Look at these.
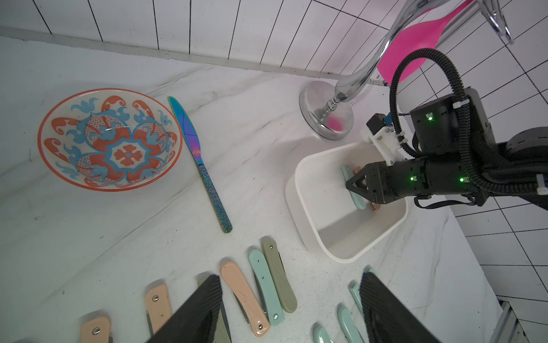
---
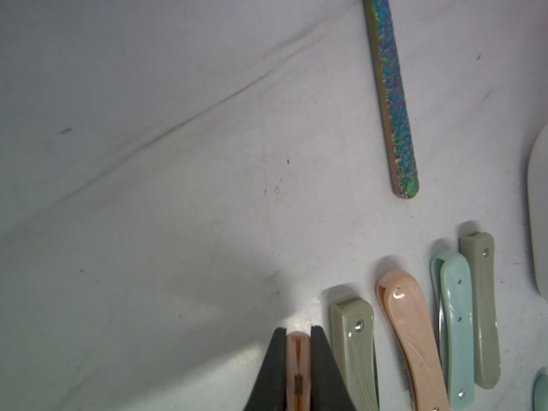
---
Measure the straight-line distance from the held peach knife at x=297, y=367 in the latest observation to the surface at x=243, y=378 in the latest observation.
44mm
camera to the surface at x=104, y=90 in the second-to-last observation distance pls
224mm
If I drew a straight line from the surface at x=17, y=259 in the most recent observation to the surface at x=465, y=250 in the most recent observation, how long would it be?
202mm
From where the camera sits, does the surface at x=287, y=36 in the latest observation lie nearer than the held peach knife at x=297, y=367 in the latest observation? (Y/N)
N
